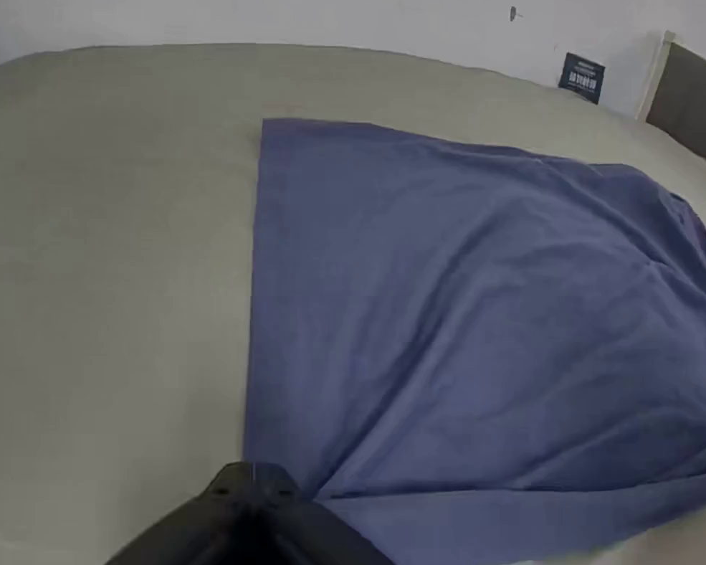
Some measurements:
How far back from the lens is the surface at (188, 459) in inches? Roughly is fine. 7 inches
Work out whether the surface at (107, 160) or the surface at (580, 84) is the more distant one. the surface at (580, 84)
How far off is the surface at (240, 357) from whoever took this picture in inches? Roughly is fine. 9 inches
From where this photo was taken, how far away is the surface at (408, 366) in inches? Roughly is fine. 10 inches
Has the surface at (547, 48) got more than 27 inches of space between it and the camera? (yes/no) yes
